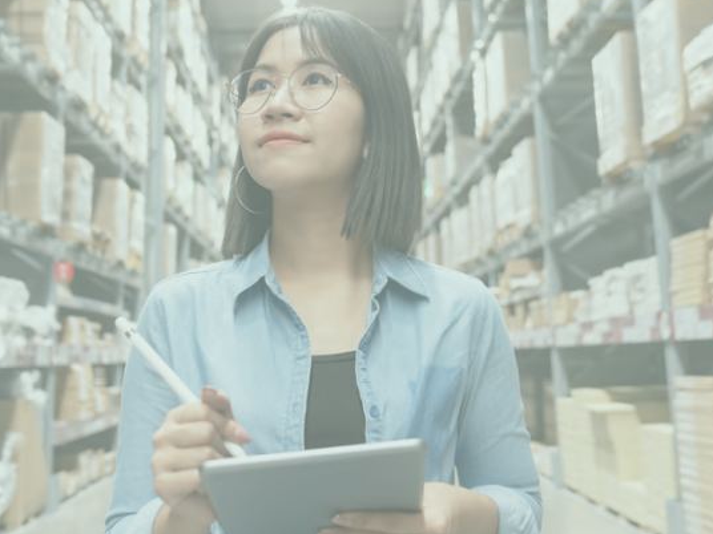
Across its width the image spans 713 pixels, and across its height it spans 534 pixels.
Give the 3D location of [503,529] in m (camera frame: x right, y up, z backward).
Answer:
(0.23, -0.40, -1.30)

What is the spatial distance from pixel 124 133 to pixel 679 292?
4547mm

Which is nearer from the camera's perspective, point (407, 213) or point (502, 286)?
point (407, 213)

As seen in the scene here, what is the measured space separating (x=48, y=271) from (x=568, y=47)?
353 cm

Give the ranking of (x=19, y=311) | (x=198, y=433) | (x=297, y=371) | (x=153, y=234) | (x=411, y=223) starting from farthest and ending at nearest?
(x=153, y=234) → (x=19, y=311) → (x=411, y=223) → (x=297, y=371) → (x=198, y=433)

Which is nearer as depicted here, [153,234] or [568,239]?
[568,239]

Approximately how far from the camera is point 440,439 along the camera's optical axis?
4.39 ft

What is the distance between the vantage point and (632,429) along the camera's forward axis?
15.1 ft

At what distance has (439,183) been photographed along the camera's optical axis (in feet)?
33.6

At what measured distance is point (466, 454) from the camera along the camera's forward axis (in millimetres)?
1438

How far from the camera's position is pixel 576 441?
5.30 metres

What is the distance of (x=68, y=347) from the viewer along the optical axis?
543 centimetres

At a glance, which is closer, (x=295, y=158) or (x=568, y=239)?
(x=295, y=158)

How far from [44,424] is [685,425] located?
3591 mm

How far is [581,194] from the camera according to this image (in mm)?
6243

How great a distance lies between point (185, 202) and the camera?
10108 millimetres

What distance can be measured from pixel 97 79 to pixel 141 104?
1602mm

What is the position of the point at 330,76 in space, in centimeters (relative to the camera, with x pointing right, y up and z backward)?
(-4, 33, -144)

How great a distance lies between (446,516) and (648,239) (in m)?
5.97

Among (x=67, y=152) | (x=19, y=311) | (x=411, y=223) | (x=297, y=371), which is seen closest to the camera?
(x=297, y=371)

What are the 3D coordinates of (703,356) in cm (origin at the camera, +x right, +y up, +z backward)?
(222, -57, -540)

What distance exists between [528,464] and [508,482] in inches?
1.9

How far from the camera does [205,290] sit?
1.42 meters
